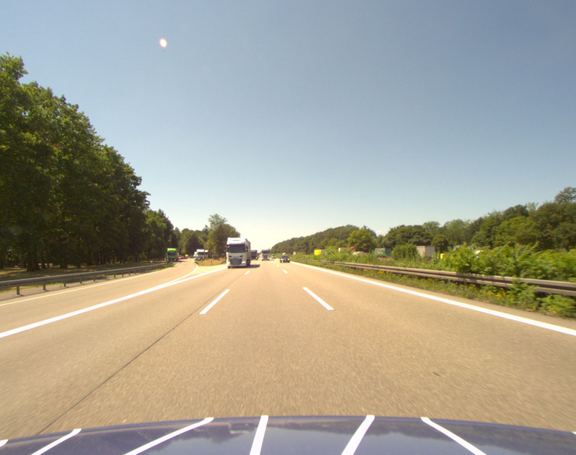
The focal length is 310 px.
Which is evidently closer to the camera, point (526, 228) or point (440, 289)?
point (440, 289)

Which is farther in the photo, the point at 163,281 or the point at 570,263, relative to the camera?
the point at 163,281

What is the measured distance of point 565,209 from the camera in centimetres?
7237

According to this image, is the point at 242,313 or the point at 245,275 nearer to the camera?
the point at 242,313

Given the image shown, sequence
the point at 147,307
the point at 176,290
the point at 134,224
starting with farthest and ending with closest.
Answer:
the point at 134,224, the point at 176,290, the point at 147,307

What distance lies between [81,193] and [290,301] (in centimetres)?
3478

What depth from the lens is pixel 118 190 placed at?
51.3 m

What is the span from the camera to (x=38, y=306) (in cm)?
1082

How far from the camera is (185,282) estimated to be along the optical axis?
1971 cm

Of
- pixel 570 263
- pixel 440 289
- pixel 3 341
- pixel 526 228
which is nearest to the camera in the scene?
pixel 3 341

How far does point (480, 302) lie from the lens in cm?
977

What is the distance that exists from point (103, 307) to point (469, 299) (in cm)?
1216

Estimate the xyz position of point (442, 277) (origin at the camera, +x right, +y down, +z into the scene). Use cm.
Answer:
(600, 200, 1261)

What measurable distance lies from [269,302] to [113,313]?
197 inches

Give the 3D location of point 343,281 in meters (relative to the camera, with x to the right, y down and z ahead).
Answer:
(3.00, 3.10, 17.50)

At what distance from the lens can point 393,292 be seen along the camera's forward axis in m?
12.6

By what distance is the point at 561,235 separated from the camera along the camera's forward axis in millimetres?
69269

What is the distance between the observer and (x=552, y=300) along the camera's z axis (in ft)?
28.0

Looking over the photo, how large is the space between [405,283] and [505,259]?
4895mm

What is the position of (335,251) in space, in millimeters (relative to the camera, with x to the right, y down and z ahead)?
(5514, 3072, 37982)

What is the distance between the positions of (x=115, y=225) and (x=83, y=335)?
42.9m

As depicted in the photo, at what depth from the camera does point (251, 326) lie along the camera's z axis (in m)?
7.05

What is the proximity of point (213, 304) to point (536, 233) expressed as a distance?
246 feet
